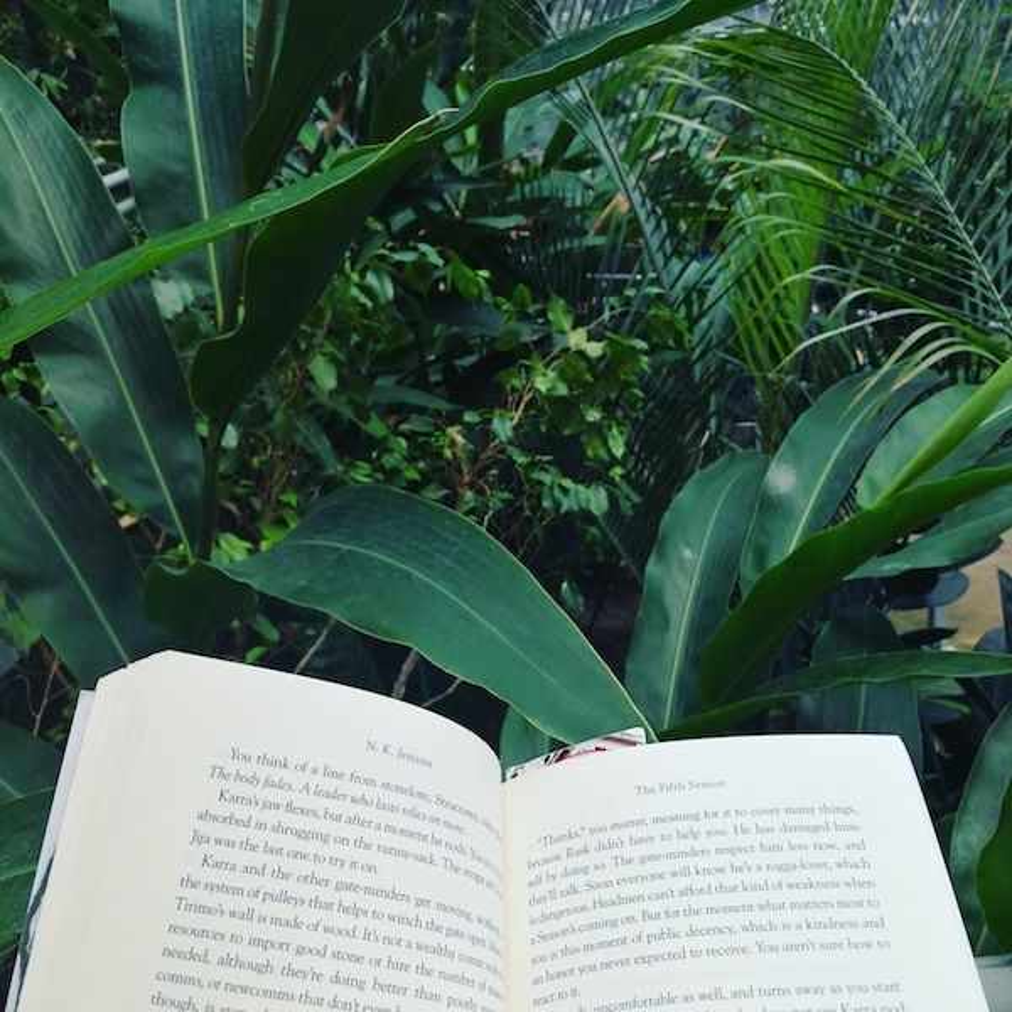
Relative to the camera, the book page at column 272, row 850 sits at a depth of 17 inches.
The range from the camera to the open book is 18 inches.
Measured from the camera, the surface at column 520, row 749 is 23 inches away.
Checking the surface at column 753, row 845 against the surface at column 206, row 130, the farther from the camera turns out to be the surface at column 206, row 130.
